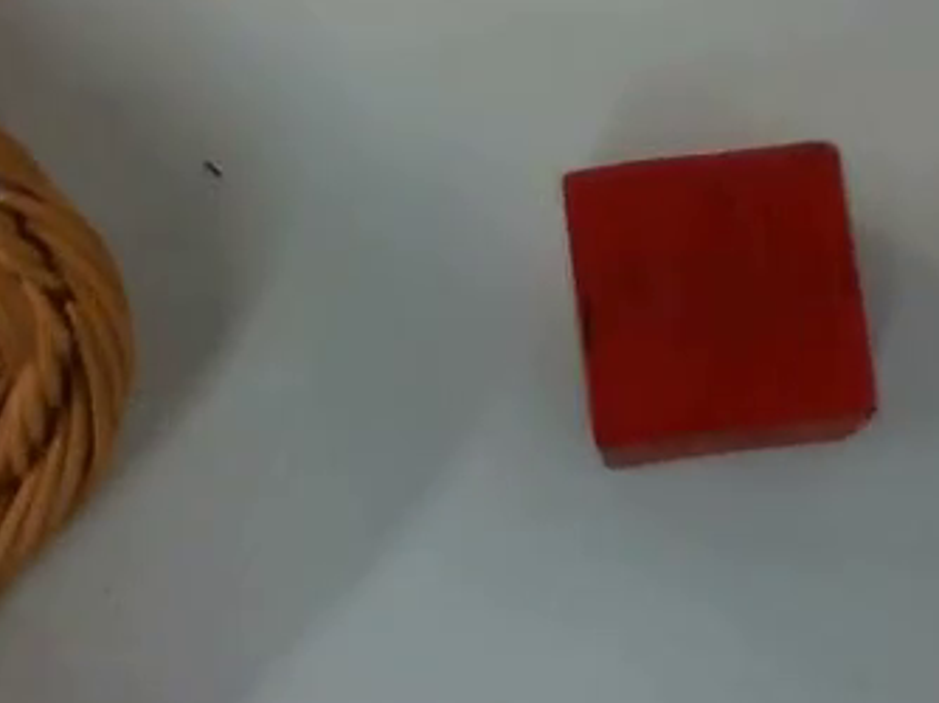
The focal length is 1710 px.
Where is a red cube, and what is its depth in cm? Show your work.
Position in the image: (715, 262)
Opposite edges: (580, 320), (859, 283)
Size in the image = √((859 − 580)² + (320 − 283)²) = 281 px
True size ≈ 4.8 cm
Distance = focal length × true size / size in the image = 1710 × 4.8 / 281 = 29.2 cm
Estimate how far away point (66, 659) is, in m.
0.341
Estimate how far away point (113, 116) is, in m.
0.358
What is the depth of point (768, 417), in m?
0.290
